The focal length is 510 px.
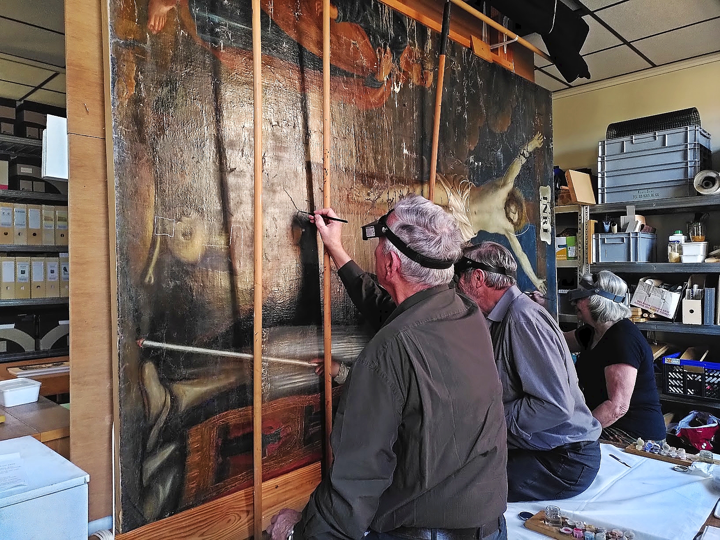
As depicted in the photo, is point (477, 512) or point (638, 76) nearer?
point (477, 512)

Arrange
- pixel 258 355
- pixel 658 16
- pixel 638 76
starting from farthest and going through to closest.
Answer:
pixel 638 76 → pixel 658 16 → pixel 258 355

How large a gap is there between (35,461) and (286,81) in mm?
1208

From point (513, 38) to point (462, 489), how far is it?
7.36 feet

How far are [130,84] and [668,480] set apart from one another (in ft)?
7.48

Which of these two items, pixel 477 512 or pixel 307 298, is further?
pixel 307 298

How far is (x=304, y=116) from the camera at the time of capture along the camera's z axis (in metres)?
1.64

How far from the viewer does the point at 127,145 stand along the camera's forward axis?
1.20 m

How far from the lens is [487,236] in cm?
252

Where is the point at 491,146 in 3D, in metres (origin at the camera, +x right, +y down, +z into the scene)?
(0.66, -0.62, 2.52)

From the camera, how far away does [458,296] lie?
1.36 meters

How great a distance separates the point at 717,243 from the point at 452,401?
368cm

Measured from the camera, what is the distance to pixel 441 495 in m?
1.16

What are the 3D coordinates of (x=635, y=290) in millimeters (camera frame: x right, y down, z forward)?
(2158, 161, 3966)

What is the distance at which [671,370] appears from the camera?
3.63m

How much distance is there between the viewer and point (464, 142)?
2.35m

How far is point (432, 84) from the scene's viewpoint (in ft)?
7.06

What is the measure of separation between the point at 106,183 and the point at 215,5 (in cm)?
58

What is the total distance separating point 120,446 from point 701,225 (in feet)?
13.4

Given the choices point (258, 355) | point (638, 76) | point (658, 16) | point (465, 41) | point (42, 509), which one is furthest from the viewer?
point (638, 76)

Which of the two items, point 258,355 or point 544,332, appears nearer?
point 258,355

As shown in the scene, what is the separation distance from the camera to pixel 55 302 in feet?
11.8

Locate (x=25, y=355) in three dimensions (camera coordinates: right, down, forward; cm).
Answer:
(-241, 62, 364)
